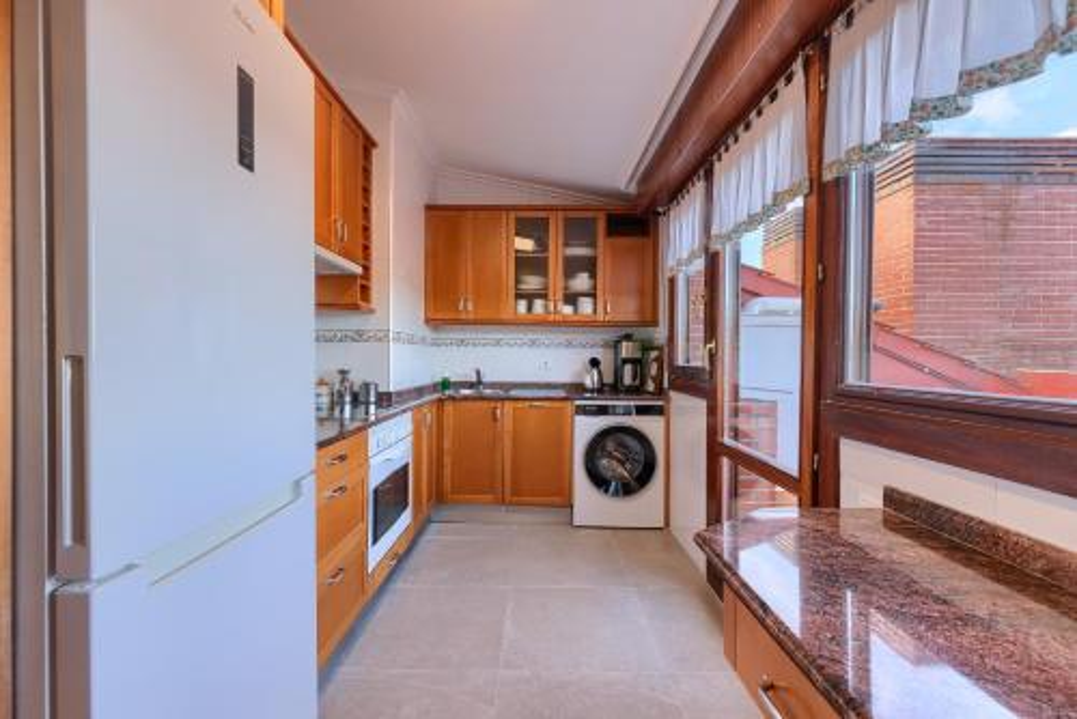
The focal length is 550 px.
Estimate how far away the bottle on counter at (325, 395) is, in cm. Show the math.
Edges: (324, 377), (323, 418)
True size ≈ 21.3 cm
Size in pixels = √((324 − 323)² + (418 − 377)²) = 41 px
Depth = focal length × true size / size in pixels = 550 × 21.3 / 41 = 285.7 cm
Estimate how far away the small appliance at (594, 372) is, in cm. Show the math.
Edges: (593, 356), (593, 393)
True size ≈ 28.2 cm
Size in pixels = 393 − 356 = 37 px
Depth = focal length × true size / size in pixels = 550 × 28.2 / 37 = 419.2 cm
